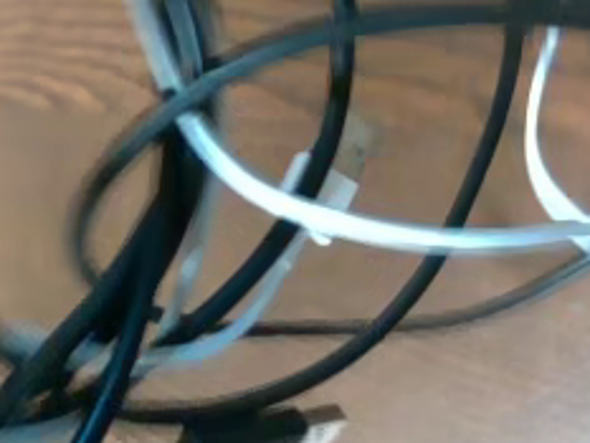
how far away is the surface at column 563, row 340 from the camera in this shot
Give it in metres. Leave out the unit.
0.258
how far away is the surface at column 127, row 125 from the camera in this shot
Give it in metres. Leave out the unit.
0.440
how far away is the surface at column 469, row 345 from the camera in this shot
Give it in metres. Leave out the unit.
0.282
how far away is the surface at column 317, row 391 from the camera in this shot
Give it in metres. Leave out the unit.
0.330
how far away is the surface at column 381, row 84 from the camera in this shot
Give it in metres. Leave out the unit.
0.320
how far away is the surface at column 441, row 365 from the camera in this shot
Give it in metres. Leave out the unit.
0.288
